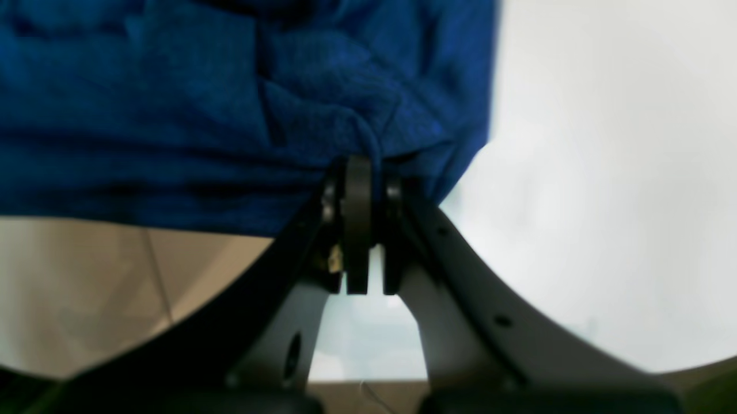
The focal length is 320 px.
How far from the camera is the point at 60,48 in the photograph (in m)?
0.106

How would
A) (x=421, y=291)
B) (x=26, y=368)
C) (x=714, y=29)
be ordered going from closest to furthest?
(x=421, y=291)
(x=714, y=29)
(x=26, y=368)

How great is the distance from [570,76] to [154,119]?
6.05 inches

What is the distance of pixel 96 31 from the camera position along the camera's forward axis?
0.105 metres

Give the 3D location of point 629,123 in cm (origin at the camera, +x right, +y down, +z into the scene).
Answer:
(10.1, -3.2, 12.1)

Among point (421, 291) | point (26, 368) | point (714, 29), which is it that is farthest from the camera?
point (26, 368)

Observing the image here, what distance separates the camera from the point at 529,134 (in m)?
0.124

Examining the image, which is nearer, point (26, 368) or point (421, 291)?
point (421, 291)

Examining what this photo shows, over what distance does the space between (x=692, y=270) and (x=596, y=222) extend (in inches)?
2.03

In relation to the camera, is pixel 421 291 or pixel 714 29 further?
pixel 714 29

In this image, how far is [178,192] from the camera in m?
0.122

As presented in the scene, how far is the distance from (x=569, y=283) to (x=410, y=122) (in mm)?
104

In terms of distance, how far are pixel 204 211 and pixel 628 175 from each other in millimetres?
171

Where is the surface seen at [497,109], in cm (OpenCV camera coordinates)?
(4.9, -3.8, 12.1)

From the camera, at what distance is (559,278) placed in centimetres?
14.1

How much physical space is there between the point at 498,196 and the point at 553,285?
5.0 cm

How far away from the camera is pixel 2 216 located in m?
0.131

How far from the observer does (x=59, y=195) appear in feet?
0.402

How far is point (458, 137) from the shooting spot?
113mm

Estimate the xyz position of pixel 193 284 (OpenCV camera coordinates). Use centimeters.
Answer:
(-8.1, 3.5, 14.5)

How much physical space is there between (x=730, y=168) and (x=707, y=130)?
0.020m

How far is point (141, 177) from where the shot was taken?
12.0 centimetres

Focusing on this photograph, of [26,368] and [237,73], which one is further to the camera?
[26,368]
